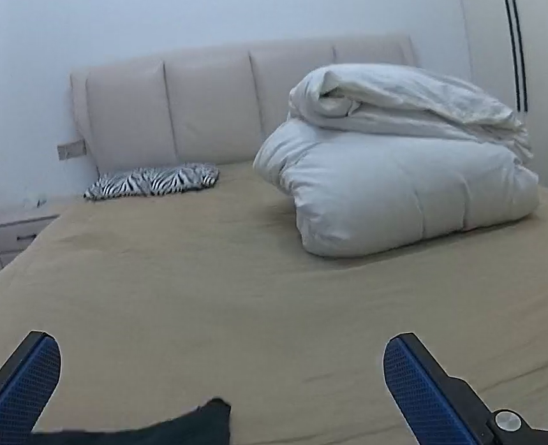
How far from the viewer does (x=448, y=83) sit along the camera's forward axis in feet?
3.346

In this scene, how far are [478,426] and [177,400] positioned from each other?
482 millimetres

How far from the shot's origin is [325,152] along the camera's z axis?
83.8cm

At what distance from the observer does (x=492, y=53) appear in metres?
1.860

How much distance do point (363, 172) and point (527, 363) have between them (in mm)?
503

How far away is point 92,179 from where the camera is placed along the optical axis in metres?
1.923

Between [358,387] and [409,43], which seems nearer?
[358,387]

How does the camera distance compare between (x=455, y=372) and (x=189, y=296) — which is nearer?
(x=455, y=372)

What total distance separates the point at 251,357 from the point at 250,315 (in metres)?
0.119

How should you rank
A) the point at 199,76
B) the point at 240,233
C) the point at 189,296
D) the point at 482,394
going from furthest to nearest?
the point at 199,76 > the point at 240,233 > the point at 189,296 > the point at 482,394

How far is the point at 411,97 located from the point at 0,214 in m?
2.040

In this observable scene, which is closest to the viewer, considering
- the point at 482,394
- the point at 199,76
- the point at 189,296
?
the point at 482,394

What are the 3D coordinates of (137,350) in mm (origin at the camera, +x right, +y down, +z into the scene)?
(-218, 209, 591)

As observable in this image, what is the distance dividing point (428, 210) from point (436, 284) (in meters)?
0.213

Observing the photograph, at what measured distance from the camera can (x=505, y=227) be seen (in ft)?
3.063

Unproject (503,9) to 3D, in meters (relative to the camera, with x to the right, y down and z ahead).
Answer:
(1.306, -1.147, 1.666)

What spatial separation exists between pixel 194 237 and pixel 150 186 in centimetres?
53.2

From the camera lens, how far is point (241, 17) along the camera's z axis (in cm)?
177.6

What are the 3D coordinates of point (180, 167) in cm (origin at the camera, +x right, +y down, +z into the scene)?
(-43.1, -25.7, 178.2)

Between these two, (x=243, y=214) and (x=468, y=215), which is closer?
(x=468, y=215)

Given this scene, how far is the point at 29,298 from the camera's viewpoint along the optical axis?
2.522 ft

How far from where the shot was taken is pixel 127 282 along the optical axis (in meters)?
0.833

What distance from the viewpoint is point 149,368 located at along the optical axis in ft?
1.792
